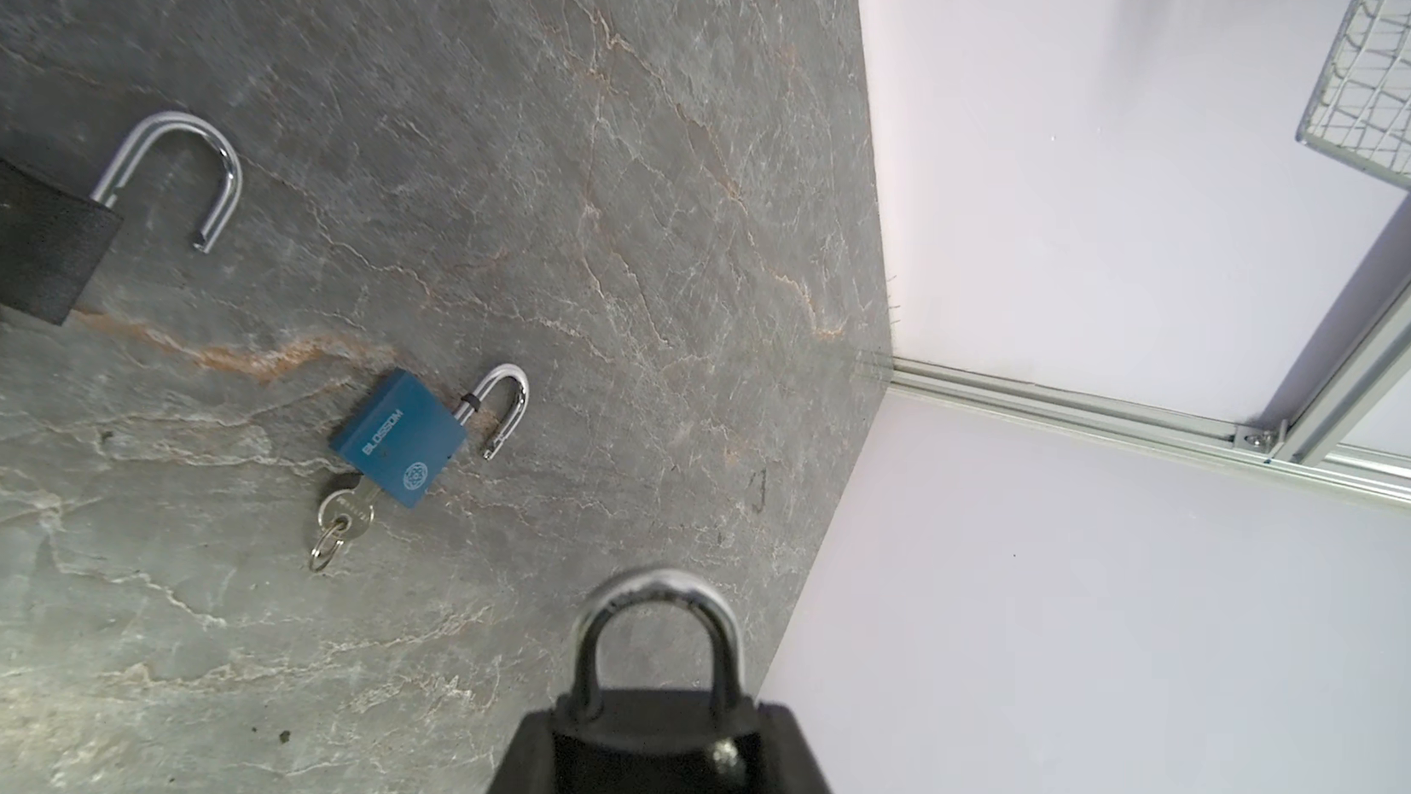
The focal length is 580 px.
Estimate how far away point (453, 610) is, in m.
0.260
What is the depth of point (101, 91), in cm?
13.7
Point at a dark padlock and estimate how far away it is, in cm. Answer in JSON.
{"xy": [653, 751], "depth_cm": 8.0}
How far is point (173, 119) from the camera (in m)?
0.146
